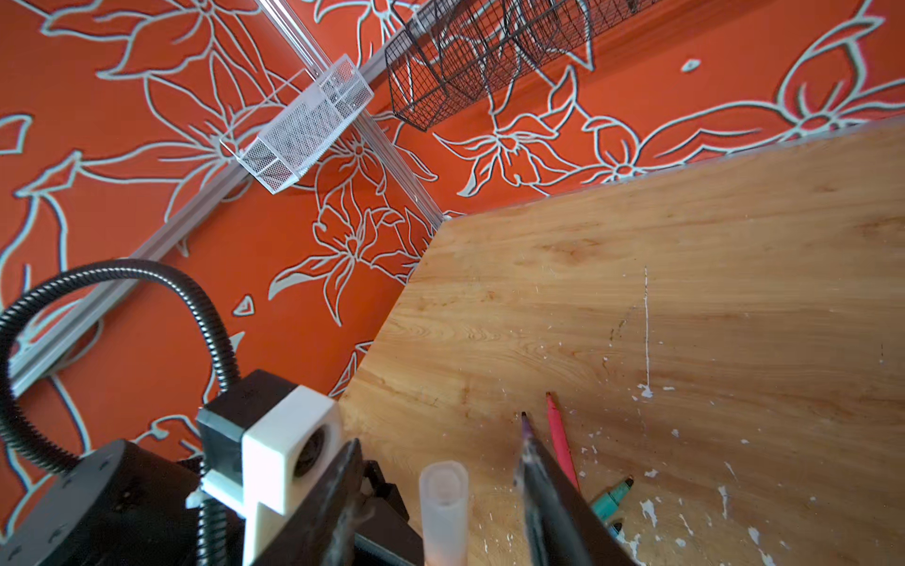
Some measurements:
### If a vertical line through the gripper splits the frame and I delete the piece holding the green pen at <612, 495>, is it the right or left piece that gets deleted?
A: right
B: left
A

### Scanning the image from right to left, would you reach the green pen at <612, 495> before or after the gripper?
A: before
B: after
A

